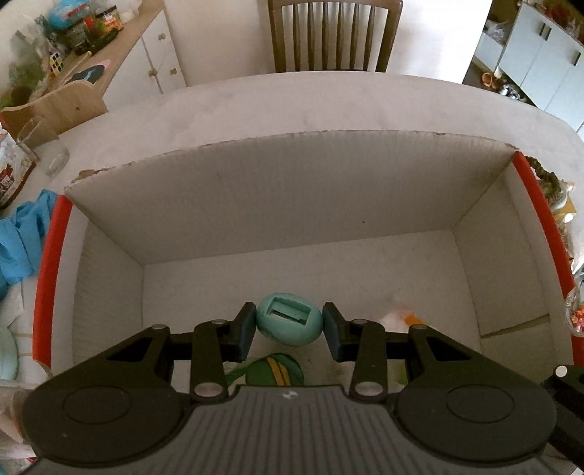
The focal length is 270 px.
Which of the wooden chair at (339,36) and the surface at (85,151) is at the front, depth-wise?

surface at (85,151)

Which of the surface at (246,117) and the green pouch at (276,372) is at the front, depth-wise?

green pouch at (276,372)

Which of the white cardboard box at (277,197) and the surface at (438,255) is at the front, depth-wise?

white cardboard box at (277,197)

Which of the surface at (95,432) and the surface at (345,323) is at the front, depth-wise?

surface at (95,432)

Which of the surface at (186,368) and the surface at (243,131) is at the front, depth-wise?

surface at (186,368)

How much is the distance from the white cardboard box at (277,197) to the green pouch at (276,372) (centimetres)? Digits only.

9.9

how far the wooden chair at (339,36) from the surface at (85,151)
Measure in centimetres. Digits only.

87.9

